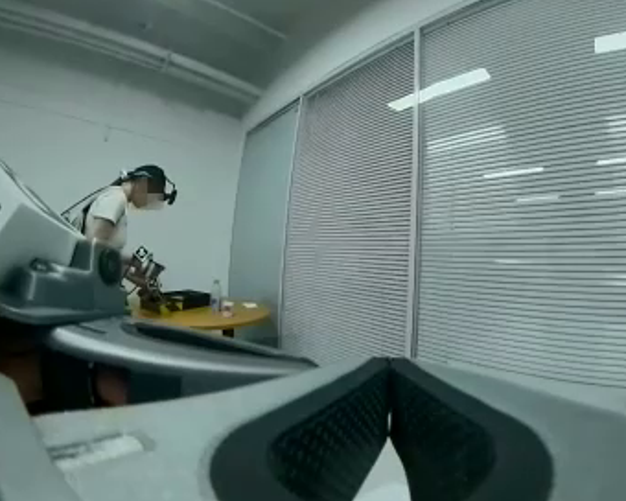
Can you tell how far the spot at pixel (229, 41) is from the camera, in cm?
278.6 cm

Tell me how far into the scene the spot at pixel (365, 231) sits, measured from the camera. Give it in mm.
1419 mm

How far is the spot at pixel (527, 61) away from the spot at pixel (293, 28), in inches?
101.0 in

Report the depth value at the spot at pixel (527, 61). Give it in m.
0.729 m

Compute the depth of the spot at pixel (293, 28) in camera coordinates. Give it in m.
2.436 m

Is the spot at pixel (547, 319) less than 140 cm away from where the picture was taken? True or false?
true

